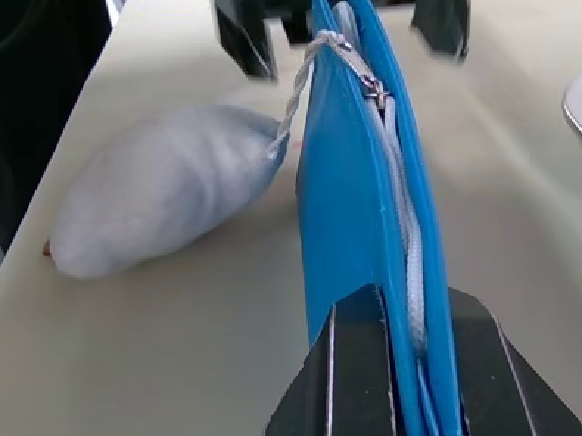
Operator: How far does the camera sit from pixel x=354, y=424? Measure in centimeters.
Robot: Around 6.0 centimeters.
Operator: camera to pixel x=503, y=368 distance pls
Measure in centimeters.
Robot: Close to 6.6 centimeters.
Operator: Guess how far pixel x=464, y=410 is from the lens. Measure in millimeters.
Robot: Somewhere near 60 millimeters.
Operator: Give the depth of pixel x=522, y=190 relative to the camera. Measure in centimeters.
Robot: Roughly 22.9 centimeters from the viewpoint.
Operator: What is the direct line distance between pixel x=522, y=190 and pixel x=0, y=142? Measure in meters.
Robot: Roughly 0.829 meters.
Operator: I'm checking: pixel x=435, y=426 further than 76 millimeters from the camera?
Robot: No
